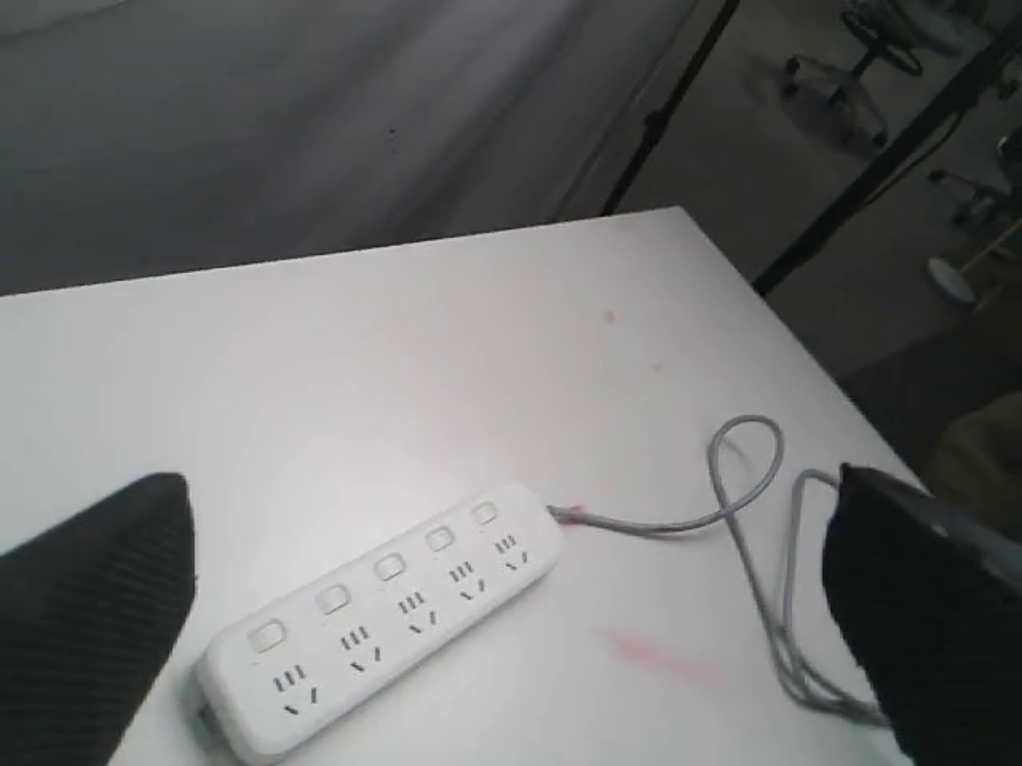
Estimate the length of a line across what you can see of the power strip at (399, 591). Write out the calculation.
Actual size ~ 25.0 cm
Edge pixels: (218, 718), (534, 497)
Apparent size = sqrt((534 - 218)**2 + (718 - 497)**2) = 386 px
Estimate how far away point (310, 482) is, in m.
0.529
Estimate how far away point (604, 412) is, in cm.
72.3
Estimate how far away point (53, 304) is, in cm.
52.0
